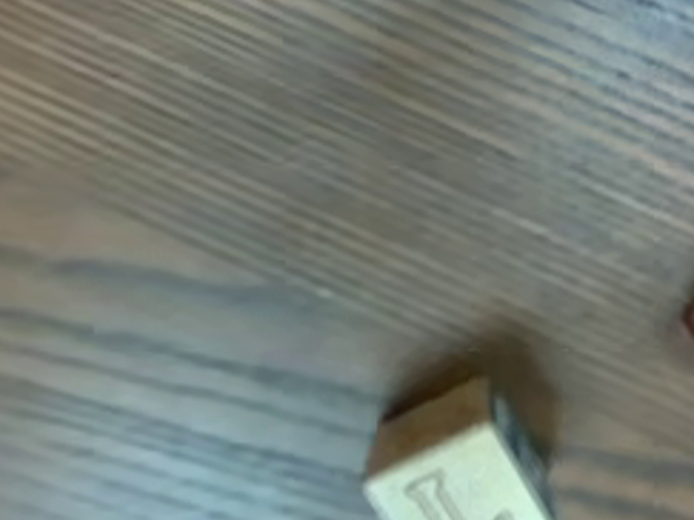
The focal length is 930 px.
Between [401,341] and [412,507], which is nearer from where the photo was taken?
[412,507]

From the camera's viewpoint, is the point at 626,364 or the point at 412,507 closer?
the point at 412,507

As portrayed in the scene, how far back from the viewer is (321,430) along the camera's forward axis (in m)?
0.224

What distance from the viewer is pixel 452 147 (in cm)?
20.5

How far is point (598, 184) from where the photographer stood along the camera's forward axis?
20.4 centimetres

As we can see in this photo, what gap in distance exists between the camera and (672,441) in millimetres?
214

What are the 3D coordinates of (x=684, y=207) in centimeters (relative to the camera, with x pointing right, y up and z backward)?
(7.1, 1.1, -20.2)

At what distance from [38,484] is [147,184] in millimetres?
87

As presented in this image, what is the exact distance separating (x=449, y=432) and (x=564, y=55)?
0.269ft

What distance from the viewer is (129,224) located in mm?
219

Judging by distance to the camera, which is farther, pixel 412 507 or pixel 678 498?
pixel 678 498

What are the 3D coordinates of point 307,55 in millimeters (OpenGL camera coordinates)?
(-9, 44, -205)

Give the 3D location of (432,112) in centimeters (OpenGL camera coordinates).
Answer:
(1.8, 3.2, -20.4)

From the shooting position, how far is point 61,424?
0.763 feet

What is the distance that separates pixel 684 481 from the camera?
215 mm

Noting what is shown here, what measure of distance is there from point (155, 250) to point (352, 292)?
4.8cm

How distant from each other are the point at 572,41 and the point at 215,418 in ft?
0.391

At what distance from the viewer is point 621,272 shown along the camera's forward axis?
0.207 metres

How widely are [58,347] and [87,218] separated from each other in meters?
0.034

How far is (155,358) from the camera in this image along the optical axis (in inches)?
8.87

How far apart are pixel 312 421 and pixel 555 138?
8.6 cm
